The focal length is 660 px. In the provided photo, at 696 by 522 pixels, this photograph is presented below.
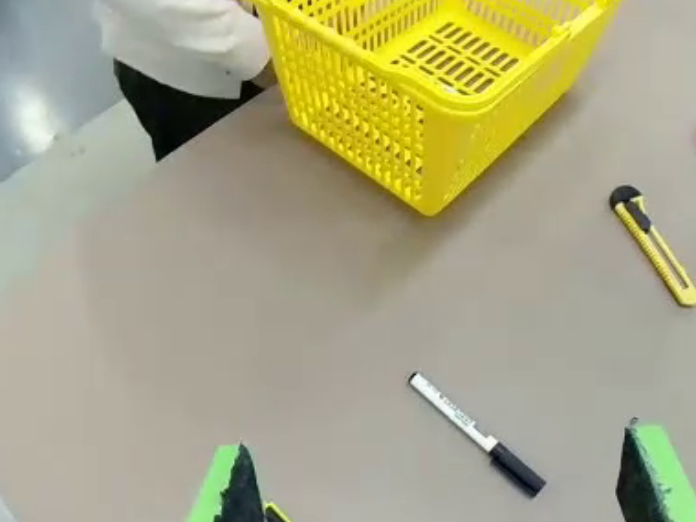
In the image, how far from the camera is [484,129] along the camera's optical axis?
511 mm

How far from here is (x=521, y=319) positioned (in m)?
0.562

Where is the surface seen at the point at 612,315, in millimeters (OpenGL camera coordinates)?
(238, -51, -565)

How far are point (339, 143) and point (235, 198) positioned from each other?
0.112m

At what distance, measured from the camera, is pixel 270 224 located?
2.000ft

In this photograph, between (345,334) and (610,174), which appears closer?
(345,334)

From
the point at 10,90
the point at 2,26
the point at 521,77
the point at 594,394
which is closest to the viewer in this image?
the point at 521,77

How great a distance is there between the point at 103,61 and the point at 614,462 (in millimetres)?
2079

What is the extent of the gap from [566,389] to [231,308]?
0.292 meters

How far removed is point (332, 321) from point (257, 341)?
66 millimetres

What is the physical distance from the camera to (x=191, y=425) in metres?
0.506

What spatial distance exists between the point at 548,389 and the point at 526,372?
0.023 meters

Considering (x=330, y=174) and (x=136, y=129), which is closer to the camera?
(x=330, y=174)

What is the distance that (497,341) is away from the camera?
1.804ft

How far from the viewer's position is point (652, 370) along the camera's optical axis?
0.535 m

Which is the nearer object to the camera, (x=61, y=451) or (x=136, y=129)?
(x=61, y=451)

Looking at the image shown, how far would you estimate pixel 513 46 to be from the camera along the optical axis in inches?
29.31

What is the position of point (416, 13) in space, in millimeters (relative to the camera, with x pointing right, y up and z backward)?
(77, 291, -739)

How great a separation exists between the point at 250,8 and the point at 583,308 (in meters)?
0.470

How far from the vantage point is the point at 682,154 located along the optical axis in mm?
676

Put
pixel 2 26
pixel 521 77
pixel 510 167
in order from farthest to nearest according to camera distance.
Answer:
pixel 2 26 → pixel 510 167 → pixel 521 77

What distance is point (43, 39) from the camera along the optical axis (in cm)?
216.8

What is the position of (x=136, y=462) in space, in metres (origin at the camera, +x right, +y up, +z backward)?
(-0.169, -0.157, -0.489)
